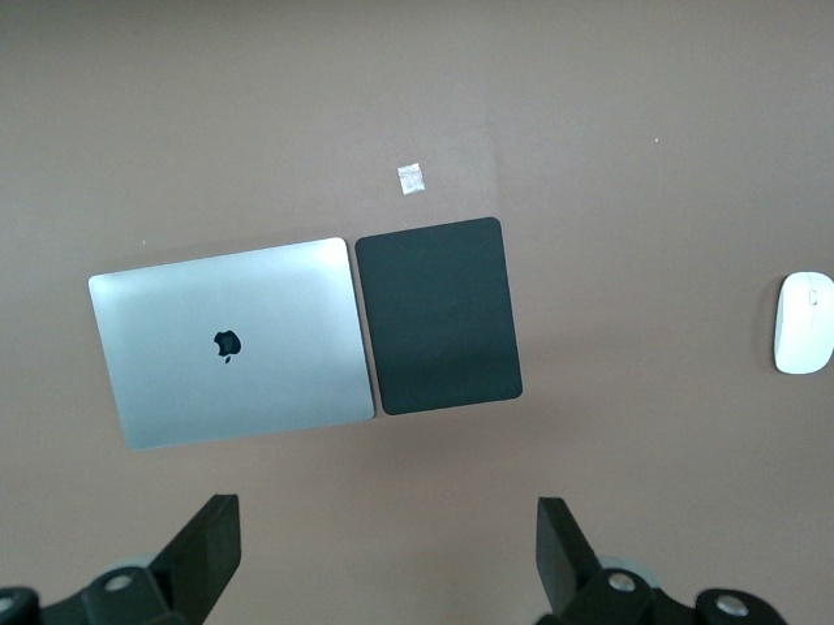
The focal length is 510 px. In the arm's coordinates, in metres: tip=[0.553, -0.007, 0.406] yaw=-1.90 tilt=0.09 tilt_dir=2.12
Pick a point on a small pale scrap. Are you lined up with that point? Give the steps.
Small pale scrap: pixel (412, 182)
Spot straight below the gripper: (433, 315)
Error right in the image ≈ -0.021 m
Error up in the image ≈ 0.145 m
Image right, in the arm's axes = (cos(yaw), sin(yaw)) = (cos(-1.90), sin(-1.90)) = (-0.323, -0.946)
Image up, in the arm's axes = (-sin(yaw), cos(yaw)) = (0.946, -0.323)
Move = error right × image right + error up × image up = -0.021 × (-0.323, -0.946) + 0.145 × (0.946, -0.323) = (0.144, -0.027) m
Goal = tip + move = (0.553, -0.007) + (0.144, -0.027) = (0.697, -0.034) m
Distance to move = √(0.144² + (-0.027)²) = 0.147 m
Lined up (within 0.02 m)? 0.147 ≥ 0.02, so no
